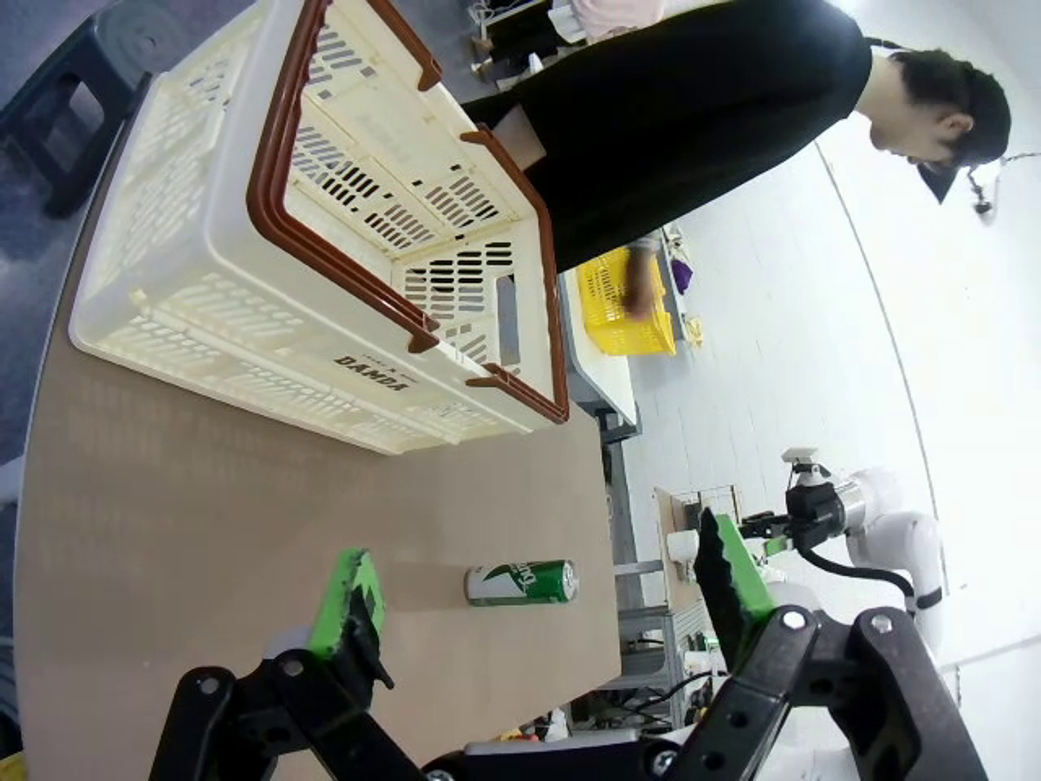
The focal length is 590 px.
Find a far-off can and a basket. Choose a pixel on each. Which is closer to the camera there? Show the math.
Far-off can: pixel (526, 581), depth ~ 67.6 cm
Basket: pixel (319, 256), depth ~ 25.4 cm
Depths: 25.4 < 67.6
Closer: basket
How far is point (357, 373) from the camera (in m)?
0.40
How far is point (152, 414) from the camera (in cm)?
36.5
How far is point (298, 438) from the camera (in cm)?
50.3
